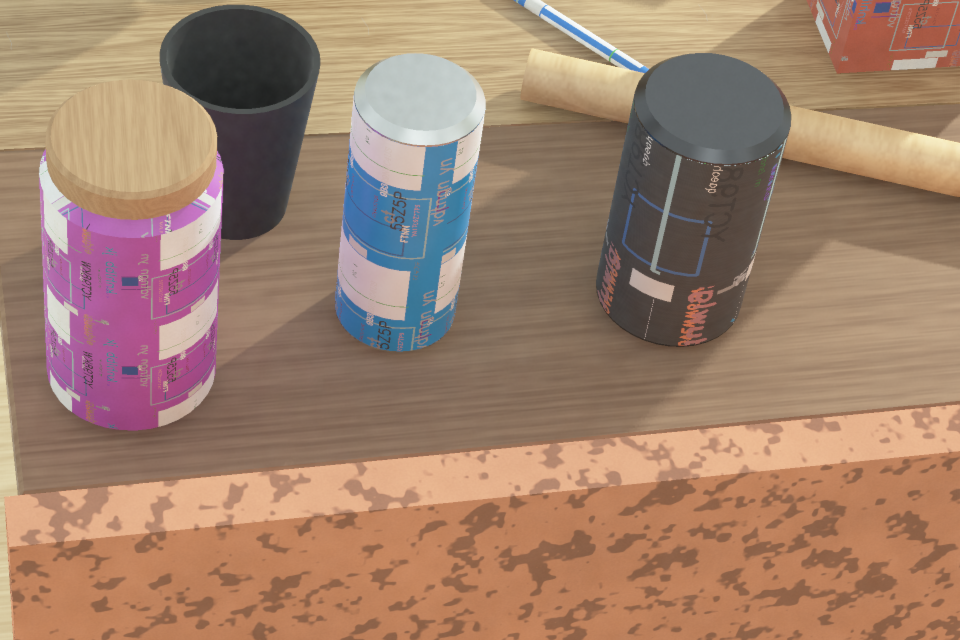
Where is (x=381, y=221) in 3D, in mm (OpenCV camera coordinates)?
(-40, -40, 1016)

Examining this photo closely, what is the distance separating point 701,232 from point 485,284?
0.387 ft

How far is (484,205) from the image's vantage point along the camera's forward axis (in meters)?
1.144

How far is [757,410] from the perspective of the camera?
3.541ft

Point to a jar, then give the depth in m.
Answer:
(131, 253), 0.948 m

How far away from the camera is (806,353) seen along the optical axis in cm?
110.5

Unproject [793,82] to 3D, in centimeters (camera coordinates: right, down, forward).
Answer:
(15.4, -11.7, 122.1)

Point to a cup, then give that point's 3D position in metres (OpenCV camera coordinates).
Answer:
(247,76), at (-0.104, -0.109, 1.108)

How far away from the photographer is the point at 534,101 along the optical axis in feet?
3.879

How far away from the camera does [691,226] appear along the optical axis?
1.037 meters

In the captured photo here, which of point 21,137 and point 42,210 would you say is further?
point 21,137

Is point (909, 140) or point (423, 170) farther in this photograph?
point (909, 140)

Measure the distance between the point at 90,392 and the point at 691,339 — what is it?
26.4 centimetres

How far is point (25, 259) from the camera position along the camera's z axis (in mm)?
1093

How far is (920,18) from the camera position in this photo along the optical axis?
1.209 metres

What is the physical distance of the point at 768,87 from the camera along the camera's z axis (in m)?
1.036

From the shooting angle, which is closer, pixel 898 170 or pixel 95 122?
pixel 95 122

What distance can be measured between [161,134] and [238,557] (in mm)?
208

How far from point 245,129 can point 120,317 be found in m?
0.117
